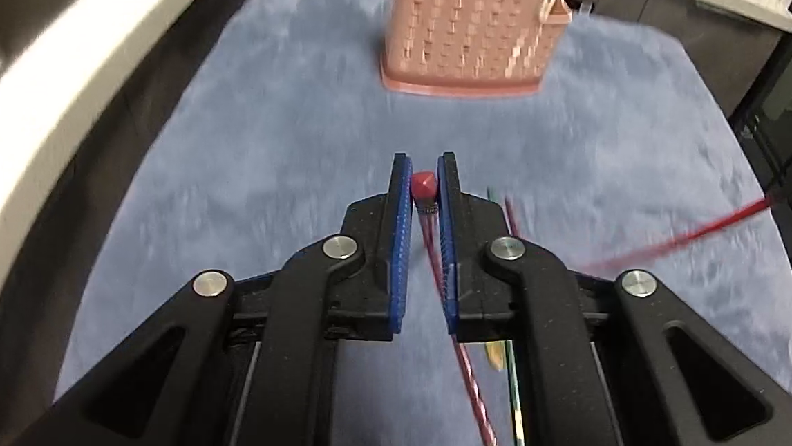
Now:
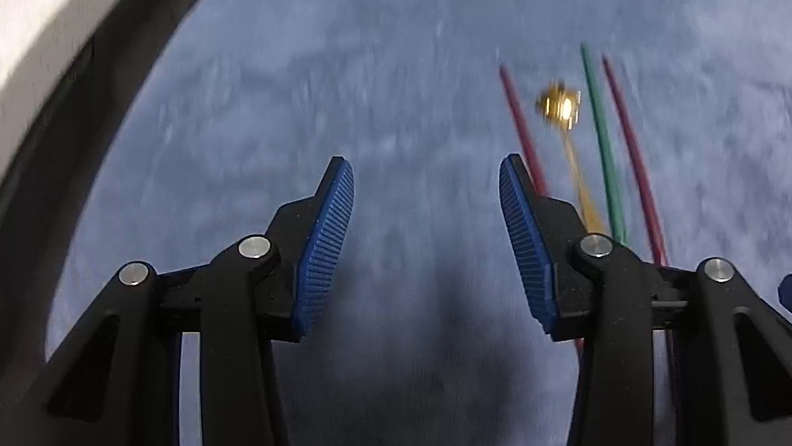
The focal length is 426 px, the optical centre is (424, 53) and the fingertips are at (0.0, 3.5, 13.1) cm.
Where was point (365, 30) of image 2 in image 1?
[310, 175]
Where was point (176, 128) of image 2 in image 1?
[156, 245]
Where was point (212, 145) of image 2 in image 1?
[189, 263]
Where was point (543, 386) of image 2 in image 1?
out of view
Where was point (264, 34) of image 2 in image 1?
[225, 169]
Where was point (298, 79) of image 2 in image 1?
[256, 214]
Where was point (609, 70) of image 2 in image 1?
[509, 211]
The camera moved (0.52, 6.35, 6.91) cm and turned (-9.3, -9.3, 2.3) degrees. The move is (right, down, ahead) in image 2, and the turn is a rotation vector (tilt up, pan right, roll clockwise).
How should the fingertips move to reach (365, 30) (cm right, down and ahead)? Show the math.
Match in image 1: (310, 175)
Lens distortion: too large to triangulate
Depth by eye ~ 30.5 cm
Right of the camera = (x - centre x) * depth / focal length = (365 - 424) * 30.5 / 426 = -4.2 cm
Down from the camera = (y - centre y) * depth / focal length = (30 - 53) * 30.5 / 426 = -1.6 cm
From the fingertips = (right, down, depth) - fingertips = (-4.2, -1.6, 30.5) - (0.0, 3.5, 13.1) = (-4.2, -5.1, 17.4) cm
Between the fingers? no
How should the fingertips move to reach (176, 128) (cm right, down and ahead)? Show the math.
Match in image 1: (156, 245)
Lens distortion: too large to triangulate
Depth by eye ~ 24.1 cm
Right of the camera ~ -16.2 cm
Down from the camera ~ 4.9 cm
From the fingertips = (right, down, depth) - fingertips = (-16.2, 4.9, 24.1) - (0.0, 3.5, 13.1) = (-16.2, 1.4, 11.0) cm
Between the fingers? no
